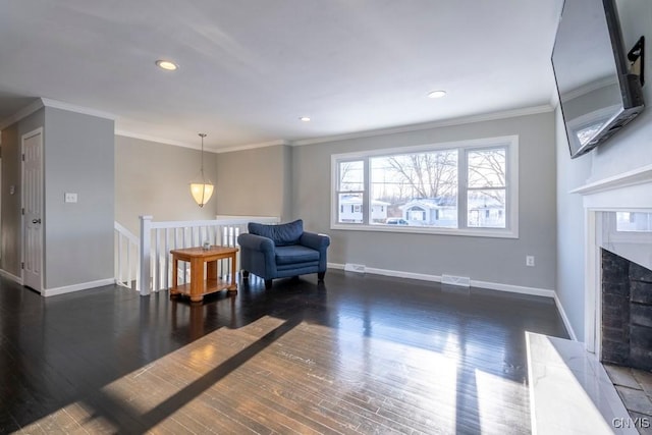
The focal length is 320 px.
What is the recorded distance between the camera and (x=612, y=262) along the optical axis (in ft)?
6.24

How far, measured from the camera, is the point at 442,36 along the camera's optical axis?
7.59 ft

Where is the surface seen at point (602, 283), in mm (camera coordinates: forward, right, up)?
(1943, 1682, -403)

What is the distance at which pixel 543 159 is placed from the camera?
3865mm

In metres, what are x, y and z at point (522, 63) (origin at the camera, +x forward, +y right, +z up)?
(2.73, 1.67, 1.31)

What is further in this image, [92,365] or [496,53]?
[496,53]

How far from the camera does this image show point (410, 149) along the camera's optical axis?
4828 mm

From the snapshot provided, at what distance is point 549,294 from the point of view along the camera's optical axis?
3834 millimetres

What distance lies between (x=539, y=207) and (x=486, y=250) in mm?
812

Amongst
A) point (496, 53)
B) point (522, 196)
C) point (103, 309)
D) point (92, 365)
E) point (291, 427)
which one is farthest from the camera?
point (522, 196)

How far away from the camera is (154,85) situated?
3.21 metres

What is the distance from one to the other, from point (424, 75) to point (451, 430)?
278 cm

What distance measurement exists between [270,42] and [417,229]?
332 centimetres

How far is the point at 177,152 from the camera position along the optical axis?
20.0 feet

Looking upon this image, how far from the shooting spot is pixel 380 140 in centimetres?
511

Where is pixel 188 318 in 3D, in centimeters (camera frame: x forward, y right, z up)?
(307, -132, -97)

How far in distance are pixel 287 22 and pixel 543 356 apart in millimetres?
2812

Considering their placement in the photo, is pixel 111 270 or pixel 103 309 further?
pixel 111 270

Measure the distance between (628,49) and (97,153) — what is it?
16.8ft

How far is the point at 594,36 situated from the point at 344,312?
2.77m

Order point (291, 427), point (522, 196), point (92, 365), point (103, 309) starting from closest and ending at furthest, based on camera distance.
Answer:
point (291, 427) → point (92, 365) → point (103, 309) → point (522, 196)

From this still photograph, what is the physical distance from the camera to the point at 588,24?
4.39 feet

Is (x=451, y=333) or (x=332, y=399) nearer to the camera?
(x=332, y=399)
